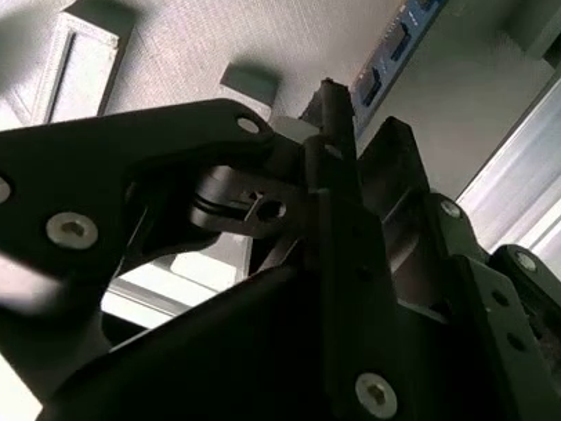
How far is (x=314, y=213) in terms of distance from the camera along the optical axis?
9.9 cm

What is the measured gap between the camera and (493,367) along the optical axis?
78mm

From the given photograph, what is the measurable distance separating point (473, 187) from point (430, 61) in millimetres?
53

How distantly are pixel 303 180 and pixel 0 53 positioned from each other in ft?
0.38

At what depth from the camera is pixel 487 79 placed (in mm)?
163

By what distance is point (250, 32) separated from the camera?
6.30 inches

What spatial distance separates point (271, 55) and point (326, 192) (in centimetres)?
7.7

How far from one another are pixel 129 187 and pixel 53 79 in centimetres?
9.2

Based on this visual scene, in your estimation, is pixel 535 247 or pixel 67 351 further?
pixel 535 247

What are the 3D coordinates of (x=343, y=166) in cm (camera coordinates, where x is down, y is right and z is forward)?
(-0.9, 1.3, 11.6)

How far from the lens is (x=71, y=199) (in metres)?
0.08

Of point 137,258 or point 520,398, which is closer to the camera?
point 520,398

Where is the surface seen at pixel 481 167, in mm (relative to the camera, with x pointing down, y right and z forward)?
(-15, 71, 187)

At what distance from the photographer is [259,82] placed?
0.17 metres

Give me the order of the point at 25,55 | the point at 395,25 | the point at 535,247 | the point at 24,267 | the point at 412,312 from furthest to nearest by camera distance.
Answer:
the point at 535,247, the point at 25,55, the point at 395,25, the point at 412,312, the point at 24,267

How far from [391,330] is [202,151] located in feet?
0.15

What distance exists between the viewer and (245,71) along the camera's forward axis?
16.7 cm

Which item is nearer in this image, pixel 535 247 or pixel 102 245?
pixel 102 245

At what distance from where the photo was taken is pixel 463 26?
154 millimetres

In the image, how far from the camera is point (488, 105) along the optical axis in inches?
6.64

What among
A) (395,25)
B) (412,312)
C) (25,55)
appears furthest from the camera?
(25,55)

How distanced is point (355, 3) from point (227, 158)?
7.6cm

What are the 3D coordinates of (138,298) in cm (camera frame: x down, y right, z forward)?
(3.7, -5.9, 24.0)
